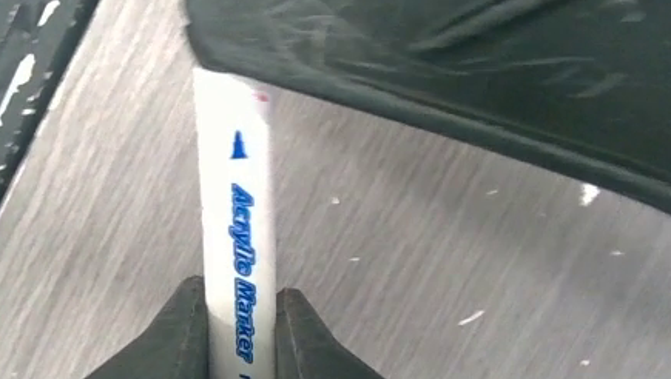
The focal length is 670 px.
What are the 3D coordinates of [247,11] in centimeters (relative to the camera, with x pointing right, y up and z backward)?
(-1.4, 2.7, -10.1)

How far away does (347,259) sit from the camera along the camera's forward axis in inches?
9.95

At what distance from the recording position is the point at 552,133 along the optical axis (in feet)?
0.326

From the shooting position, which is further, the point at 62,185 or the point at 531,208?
the point at 531,208

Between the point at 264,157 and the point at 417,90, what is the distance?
0.093ft

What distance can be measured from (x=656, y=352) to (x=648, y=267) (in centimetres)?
3.5

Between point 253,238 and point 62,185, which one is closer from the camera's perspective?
point 253,238

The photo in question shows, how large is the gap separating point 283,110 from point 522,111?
0.152 meters

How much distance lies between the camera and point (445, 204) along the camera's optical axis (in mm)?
257

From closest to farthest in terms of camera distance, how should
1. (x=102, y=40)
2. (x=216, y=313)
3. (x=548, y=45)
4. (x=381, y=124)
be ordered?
(x=548, y=45) → (x=216, y=313) → (x=102, y=40) → (x=381, y=124)

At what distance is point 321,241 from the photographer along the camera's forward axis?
0.821 feet

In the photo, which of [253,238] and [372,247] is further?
[372,247]

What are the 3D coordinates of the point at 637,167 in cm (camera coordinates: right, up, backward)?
(4.1, 0.3, -9.8)

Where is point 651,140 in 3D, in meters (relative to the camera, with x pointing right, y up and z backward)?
(0.043, 0.007, -0.097)

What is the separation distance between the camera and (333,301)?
25.4cm

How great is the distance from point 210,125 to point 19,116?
0.488 ft

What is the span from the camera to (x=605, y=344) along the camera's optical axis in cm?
27.4

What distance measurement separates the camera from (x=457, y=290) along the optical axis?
0.858 ft

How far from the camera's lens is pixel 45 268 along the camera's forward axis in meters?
0.234

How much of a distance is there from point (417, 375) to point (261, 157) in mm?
174

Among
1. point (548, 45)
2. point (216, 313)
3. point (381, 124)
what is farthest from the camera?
point (381, 124)

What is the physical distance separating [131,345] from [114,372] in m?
0.011

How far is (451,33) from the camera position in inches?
3.84
